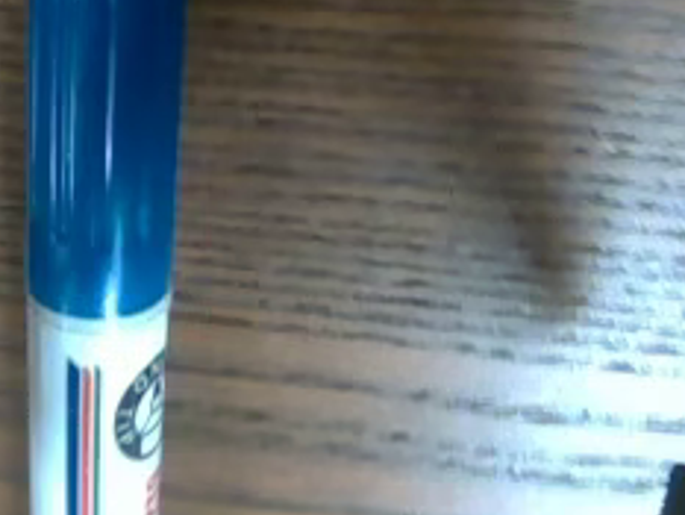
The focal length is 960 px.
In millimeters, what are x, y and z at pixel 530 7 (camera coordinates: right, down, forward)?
(19, -25, 97)

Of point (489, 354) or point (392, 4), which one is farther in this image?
point (489, 354)

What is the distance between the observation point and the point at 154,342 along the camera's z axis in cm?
9.9

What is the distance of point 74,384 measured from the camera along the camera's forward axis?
0.322ft

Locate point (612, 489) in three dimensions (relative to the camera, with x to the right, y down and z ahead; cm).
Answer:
(3.4, 2.9, 12.9)

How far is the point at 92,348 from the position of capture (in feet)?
0.314

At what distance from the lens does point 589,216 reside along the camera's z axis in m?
0.109

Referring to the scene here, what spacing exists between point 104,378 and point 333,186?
3.2 cm

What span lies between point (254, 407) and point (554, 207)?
0.044 metres

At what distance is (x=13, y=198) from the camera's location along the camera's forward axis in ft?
0.342

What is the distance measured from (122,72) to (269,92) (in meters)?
0.021

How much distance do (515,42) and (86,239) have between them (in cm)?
4.8

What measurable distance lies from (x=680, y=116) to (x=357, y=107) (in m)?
0.034

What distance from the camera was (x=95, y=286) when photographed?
9.2cm

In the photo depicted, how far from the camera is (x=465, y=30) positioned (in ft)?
0.319

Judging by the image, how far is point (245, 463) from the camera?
125 mm

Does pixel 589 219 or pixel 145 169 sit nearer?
pixel 145 169

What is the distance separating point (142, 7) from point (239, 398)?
56mm

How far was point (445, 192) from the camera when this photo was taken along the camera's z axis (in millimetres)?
107

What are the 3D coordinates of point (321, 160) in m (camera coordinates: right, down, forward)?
(-0.002, -0.011, 0.104)
